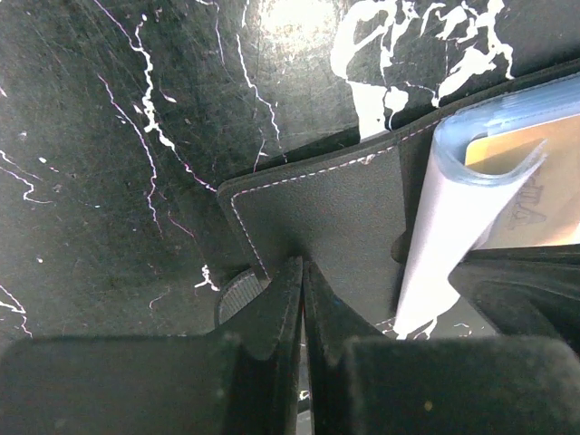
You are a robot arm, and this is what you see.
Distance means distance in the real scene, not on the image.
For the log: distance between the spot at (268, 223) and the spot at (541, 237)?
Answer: Around 11.6 cm, point to point.
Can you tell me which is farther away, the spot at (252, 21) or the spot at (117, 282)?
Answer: The spot at (117, 282) is further.
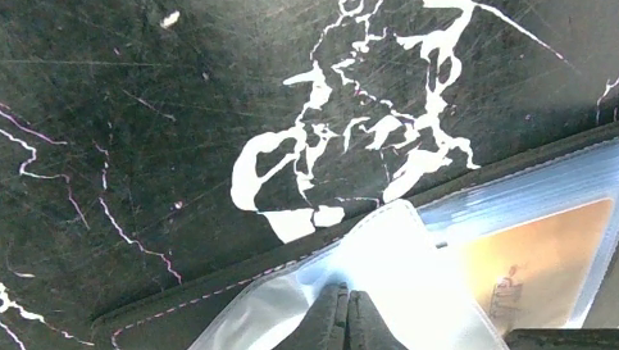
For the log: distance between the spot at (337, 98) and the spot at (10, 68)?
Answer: Around 5.6 cm, point to point.
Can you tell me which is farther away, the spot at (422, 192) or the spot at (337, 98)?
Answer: The spot at (422, 192) is further.
